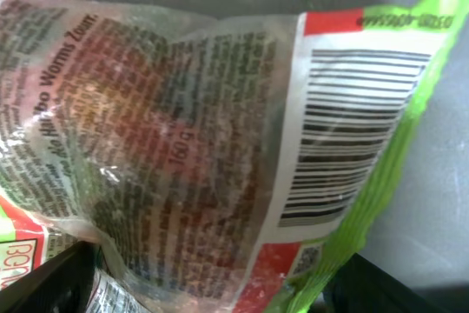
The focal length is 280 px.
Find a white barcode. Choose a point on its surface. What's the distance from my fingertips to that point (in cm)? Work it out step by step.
Where the fingertips would meet: pixel (202, 257), depth ≈ 9.5 cm
White barcode: pixel (362, 79), depth ≈ 6.0 cm
Ahead = object depth − fingertip depth = 6.0 − 9.5 = -3.5 cm
Right of the fingertips ≈ 3.5 cm
Down from the fingertips ≈ -5.0 cm
Total distance = √(ahead² + right² + down²) = √((-3.5)² + 3.5² + (-5.0)²) = 7.0 cm
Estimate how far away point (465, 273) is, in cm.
8.7
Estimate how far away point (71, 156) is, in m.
0.071
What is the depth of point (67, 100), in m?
0.067
